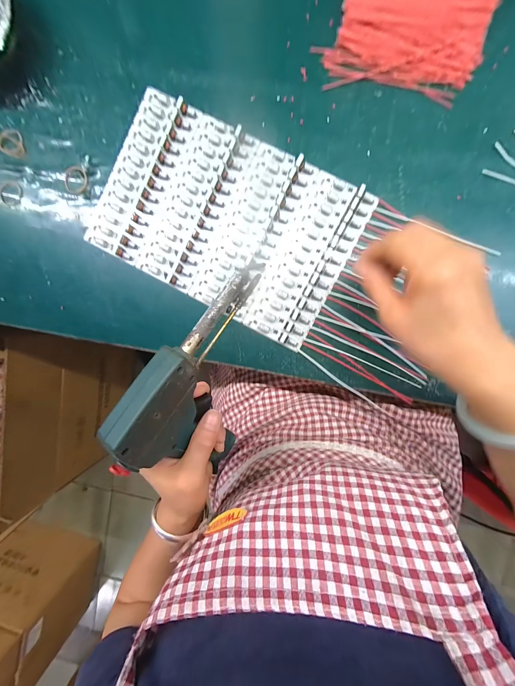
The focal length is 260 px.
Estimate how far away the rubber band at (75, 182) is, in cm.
32.5
